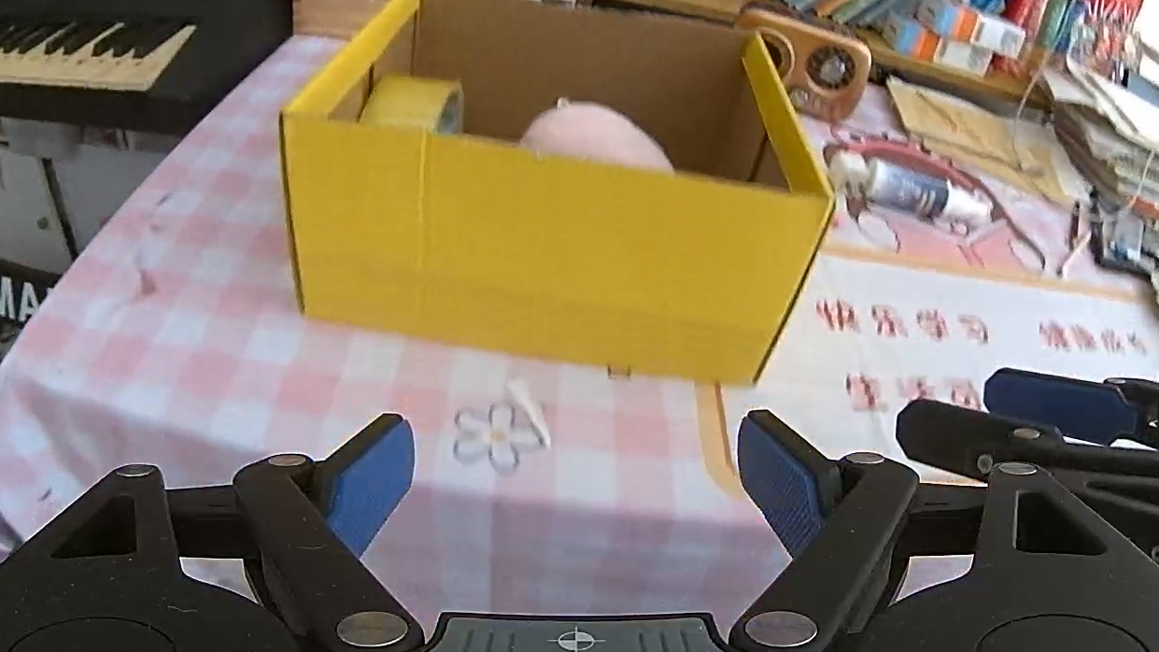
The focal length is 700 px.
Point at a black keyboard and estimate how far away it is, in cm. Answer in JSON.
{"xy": [134, 26], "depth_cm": 55.7}
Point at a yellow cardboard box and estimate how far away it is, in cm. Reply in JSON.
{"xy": [471, 237], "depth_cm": 30.1}
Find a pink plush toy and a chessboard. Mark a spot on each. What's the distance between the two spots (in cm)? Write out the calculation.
Pink plush toy: at (585, 132), depth ≈ 39.0 cm
Chessboard: at (331, 6), depth ≈ 60.2 cm
Offset in the image plane ≈ 29.1 cm
Depth offset = 60.2 − 39.0 = 21.2 cm
Total distance = √(offset in the image plane² + depth offset²) = √(29.1² + 21.2²) = 36.0 cm
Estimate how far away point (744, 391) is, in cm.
35.2
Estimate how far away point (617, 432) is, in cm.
31.9
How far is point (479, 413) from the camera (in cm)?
31.5
